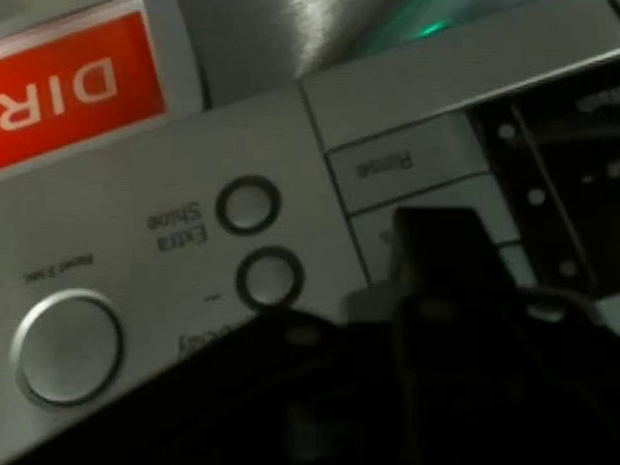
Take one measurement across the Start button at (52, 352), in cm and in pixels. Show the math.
Actual span ≈ 2.3 cm
Edges: (12, 362), (122, 336)
Apparent span = √((122 − 12)² + (362 − 336)²) = 113 px
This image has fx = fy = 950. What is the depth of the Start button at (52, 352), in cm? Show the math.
Depth = focal length × actual span / apparent span = 950 × 2.3 / 113 = 19.3 cm
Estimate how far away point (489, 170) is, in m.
0.18
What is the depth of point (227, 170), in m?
0.20
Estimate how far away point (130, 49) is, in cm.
23.1
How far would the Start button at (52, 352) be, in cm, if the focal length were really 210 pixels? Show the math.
Depth = focal length × actual span / apparent span = 210 × 2.3 / 113 = 4.3 cm
